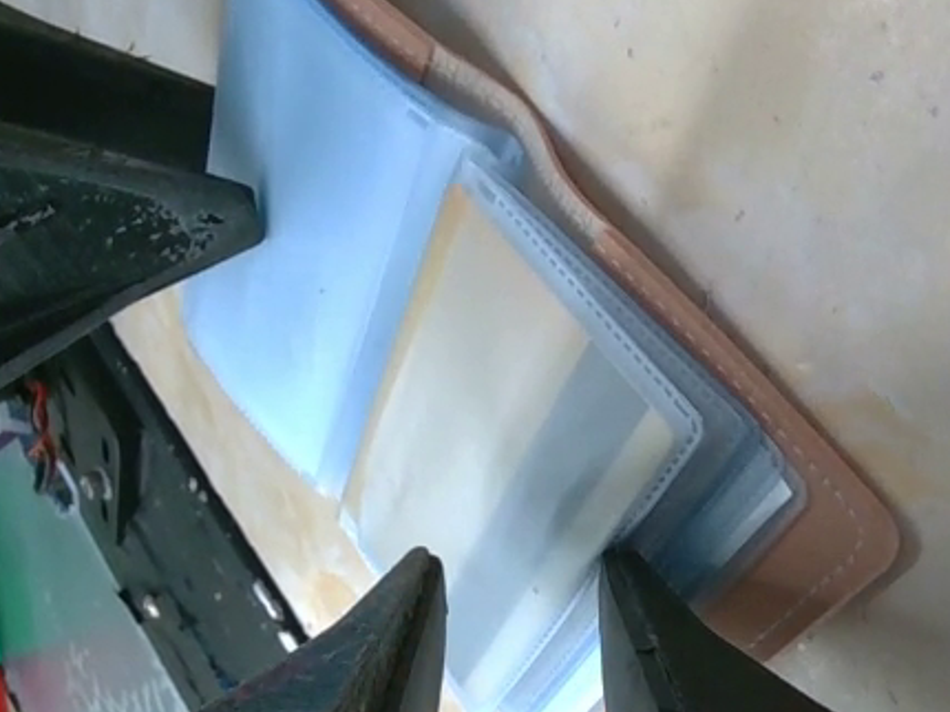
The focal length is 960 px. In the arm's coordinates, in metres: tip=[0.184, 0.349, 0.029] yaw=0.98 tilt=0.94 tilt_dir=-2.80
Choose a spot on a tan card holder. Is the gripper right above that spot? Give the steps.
Tan card holder: pixel (834, 551)
Going straight down, the gripper lands at: (575, 547)
Gap right in the image ~ 0.043 m
Gap up in the image ~ 0.015 m
Image right, in the arm's axes = (cos(yaw), sin(yaw)) = (cos(0.98), sin(0.98)) = (0.557, 0.830)
Image up, in the arm's axes = (-sin(yaw), cos(yaw)) = (-0.830, 0.557)
Move = gap right * image right + gap up * image up = 0.043 * (0.557, 0.830) + 0.015 * (-0.830, 0.557) = (0.012, 0.044) m
Target = tip + move = (0.184, 0.349) + (0.012, 0.044) = (0.196, 0.393) m
Distance to move = sqrt(0.012**2 + 0.044**2) = 0.046 m
Lined up (within 0.02 m)? 0.046 >= 0.02, so no
